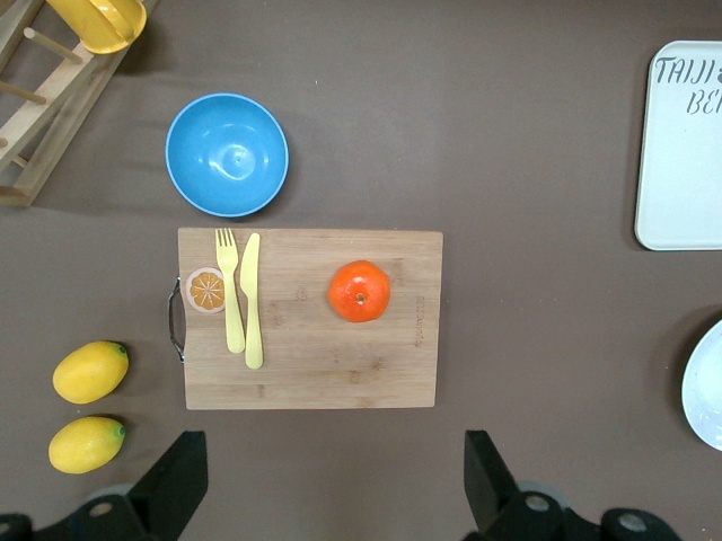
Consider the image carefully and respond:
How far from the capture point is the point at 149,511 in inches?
4.45

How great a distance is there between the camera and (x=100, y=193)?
1.739 feet

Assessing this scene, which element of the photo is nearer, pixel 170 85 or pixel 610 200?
pixel 170 85

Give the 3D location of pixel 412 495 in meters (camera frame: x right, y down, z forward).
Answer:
(0.068, 0.316, 0.623)

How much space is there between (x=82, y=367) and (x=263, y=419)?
227 millimetres

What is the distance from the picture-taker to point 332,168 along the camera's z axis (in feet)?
1.793

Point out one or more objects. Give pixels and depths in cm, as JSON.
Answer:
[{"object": "orange", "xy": [359, 291], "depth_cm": 50.2}]

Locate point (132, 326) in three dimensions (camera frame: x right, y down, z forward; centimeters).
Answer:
(-29.7, 6.6, 55.7)

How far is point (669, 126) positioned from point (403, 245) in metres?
0.385

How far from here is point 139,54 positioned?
51.0 centimetres

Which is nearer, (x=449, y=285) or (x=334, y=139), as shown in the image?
(x=334, y=139)

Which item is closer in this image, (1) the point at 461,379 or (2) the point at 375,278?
(2) the point at 375,278

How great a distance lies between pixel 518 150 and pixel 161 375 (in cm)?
54.8

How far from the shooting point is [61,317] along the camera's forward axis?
0.548 m

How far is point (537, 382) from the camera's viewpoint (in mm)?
611

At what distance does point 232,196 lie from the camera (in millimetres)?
519

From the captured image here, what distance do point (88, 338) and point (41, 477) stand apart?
20.5 cm

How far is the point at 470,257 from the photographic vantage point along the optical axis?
0.577m
